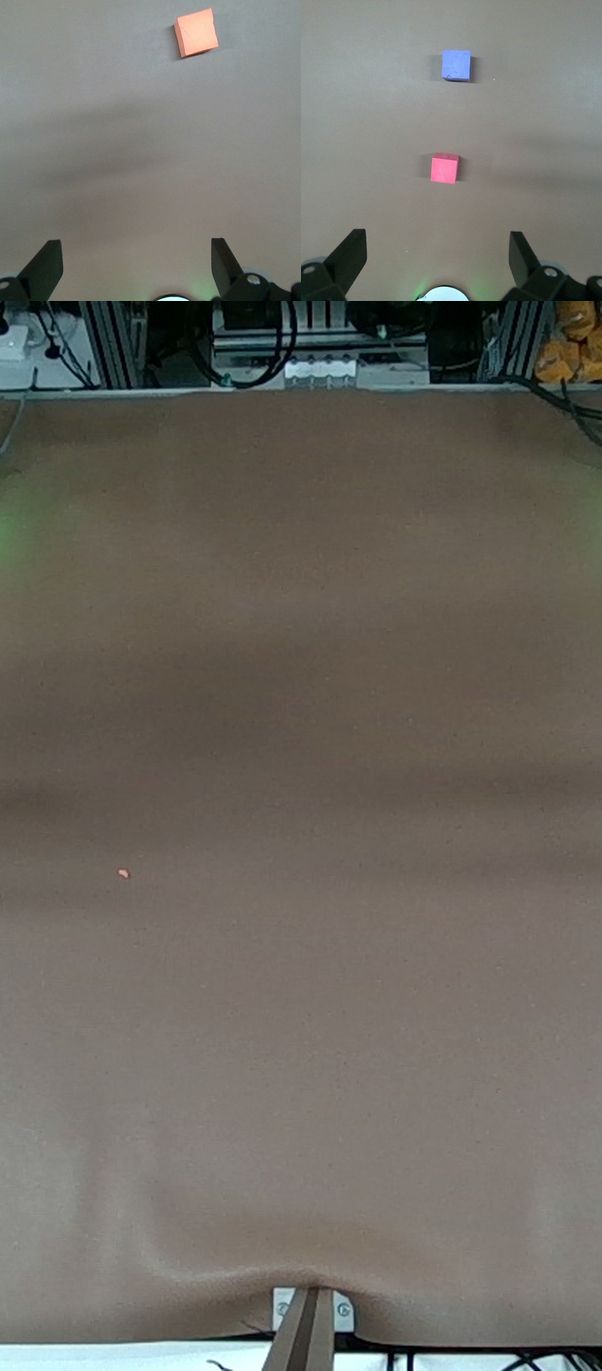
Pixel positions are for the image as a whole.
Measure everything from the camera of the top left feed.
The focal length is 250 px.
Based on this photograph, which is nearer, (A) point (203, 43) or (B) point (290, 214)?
(A) point (203, 43)

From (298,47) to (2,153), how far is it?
2.120 feet

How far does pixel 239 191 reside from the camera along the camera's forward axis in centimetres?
58.0

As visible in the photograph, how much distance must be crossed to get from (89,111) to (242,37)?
33.6cm

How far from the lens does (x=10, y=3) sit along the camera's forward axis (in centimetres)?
46.4

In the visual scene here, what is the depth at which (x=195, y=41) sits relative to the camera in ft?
1.46

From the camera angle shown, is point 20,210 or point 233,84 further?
point 20,210

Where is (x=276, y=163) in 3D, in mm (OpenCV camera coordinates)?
(280, 28, 559)

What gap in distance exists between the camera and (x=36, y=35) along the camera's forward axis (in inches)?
18.90

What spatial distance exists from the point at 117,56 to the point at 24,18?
18.5 cm

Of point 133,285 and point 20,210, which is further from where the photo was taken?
point 133,285

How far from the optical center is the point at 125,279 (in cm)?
65.2

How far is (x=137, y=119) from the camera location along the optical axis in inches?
20.83

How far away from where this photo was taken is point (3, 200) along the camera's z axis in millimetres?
583

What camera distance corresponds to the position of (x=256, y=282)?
0.10 metres

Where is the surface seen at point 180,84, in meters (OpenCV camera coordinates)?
(0.061, -0.133, 0.509)

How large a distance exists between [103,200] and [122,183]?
6.1 cm
